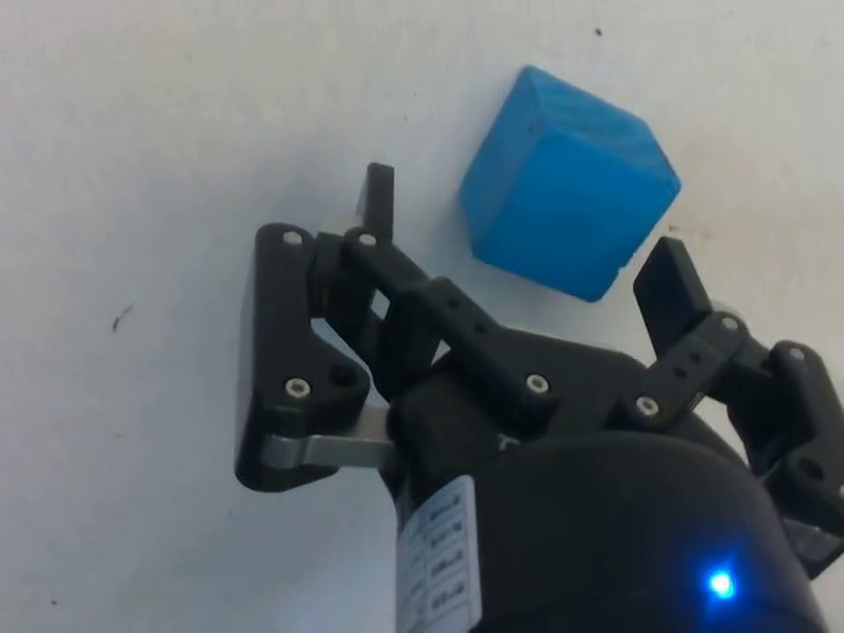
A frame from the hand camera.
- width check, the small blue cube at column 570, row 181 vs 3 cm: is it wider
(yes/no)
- Yes.
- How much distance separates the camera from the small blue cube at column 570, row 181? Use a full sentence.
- The photo places the small blue cube at column 570, row 181 at a depth of 24.2 cm.
